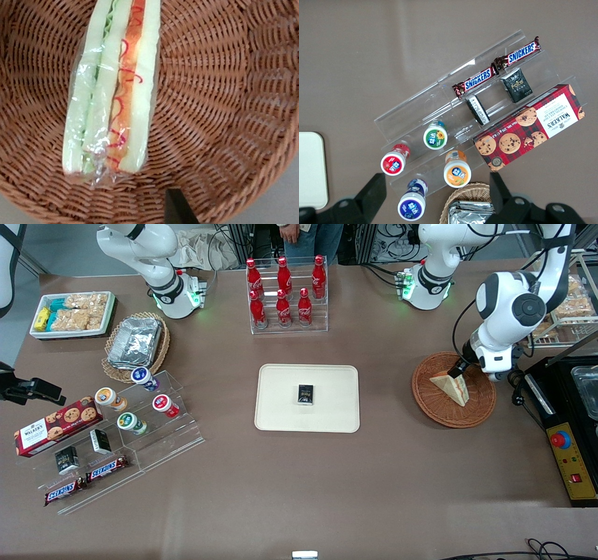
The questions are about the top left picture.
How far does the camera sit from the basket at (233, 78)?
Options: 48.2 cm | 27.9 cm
27.9 cm

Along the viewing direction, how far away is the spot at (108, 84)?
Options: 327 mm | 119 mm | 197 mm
197 mm

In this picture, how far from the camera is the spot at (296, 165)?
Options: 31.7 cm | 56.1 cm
31.7 cm

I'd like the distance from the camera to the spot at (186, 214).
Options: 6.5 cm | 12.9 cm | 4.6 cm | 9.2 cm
12.9 cm

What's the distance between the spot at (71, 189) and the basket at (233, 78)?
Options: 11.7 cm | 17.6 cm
17.6 cm

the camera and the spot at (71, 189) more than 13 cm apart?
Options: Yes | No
Yes

